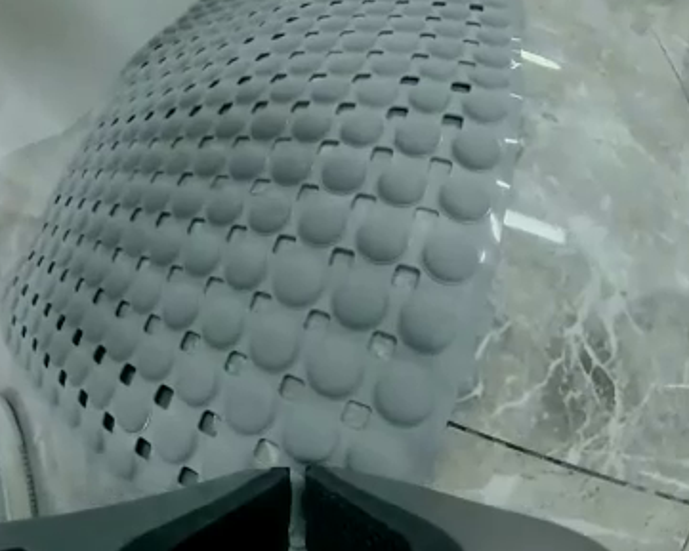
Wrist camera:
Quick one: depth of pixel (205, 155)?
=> roughly 15.7 centimetres
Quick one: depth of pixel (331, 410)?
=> roughly 10.0 centimetres
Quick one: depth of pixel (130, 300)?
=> roughly 13.1 centimetres
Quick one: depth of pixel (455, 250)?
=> roughly 11.6 centimetres
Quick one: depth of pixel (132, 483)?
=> roughly 9.7 centimetres
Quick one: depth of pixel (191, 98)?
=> roughly 18.5 centimetres
